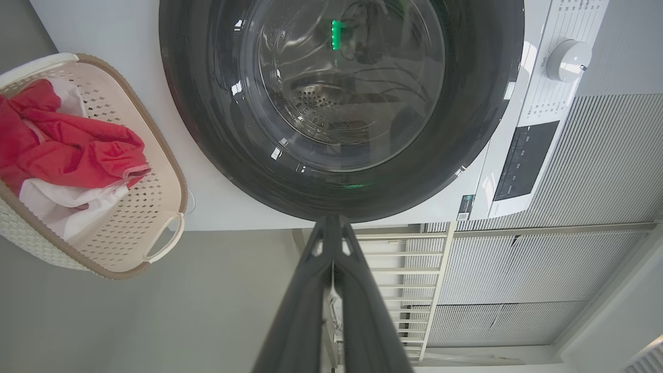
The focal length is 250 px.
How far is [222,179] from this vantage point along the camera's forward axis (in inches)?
19.99

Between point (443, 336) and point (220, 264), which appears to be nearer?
point (220, 264)

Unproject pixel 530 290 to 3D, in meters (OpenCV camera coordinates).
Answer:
(1.729, 0.785, 2.160)

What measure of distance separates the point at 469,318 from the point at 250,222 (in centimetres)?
267.3

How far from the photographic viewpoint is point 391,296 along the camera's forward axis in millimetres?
2094

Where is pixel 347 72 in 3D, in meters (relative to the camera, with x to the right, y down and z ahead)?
(0.024, -0.210, 0.411)

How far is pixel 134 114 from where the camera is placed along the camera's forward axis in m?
0.412

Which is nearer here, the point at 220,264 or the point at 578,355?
the point at 220,264

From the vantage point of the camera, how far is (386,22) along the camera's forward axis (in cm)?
36.3

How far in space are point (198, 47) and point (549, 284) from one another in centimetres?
285.4

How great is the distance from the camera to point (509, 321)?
8.029 ft

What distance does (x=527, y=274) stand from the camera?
6.703 feet

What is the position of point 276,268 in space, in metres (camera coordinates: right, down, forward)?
(-0.318, 0.384, 1.433)

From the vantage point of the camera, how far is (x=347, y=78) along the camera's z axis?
1.364 feet

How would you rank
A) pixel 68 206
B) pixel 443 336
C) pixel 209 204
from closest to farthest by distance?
pixel 68 206
pixel 209 204
pixel 443 336

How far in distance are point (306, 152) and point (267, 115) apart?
96 mm

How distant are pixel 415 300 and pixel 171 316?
1890 mm

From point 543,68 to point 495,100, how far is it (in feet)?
0.370

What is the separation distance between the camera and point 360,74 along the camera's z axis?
41.0cm

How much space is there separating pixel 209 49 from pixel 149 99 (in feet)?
0.520

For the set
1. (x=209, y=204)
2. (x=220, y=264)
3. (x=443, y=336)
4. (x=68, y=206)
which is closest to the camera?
(x=68, y=206)

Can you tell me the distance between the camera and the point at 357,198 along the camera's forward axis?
18.53 inches

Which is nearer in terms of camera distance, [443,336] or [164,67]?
[164,67]
